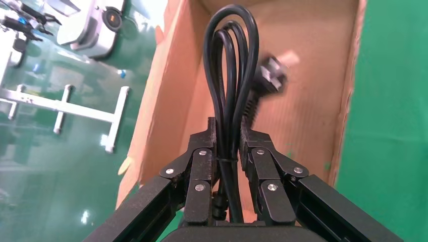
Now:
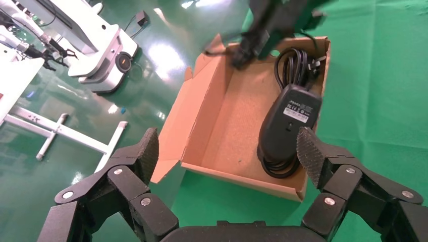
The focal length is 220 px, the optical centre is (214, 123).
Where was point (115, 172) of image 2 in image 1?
on the gripper
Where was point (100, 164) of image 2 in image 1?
[110, 133]
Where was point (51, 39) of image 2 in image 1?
[23, 4]
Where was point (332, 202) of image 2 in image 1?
on the gripper
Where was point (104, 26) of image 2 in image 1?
out of view
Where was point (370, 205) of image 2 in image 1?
on the gripper
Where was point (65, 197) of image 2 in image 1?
on the gripper
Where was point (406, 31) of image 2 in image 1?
out of view
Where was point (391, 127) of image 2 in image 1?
out of view
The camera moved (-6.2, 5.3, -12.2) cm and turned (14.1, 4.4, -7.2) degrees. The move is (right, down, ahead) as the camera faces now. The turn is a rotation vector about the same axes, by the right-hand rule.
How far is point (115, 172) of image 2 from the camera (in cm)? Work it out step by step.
Match in image 1: it moves with the camera, so can't triangulate
Depth ≈ 10.7 cm
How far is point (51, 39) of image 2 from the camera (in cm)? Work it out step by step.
Match in image 1: (23, 4)
Lens distortion: small
With the camera's turn undone = (23, 4) rotated by (-14.1, -4.4, 7.2) degrees = (28, 39)
Shift in x = 28 − 51 = -23 px
Pixels from centre = 28 − 214 = -186 px
Depth = (focal length × move right − pixels from centre × move ahead) / shift = (220 × (-6.2) − (-186) × (-12.2)) / (-23) = (-1364 − 2269.2) / (-23) = -3633.2 / (-23) = 158.0 cm
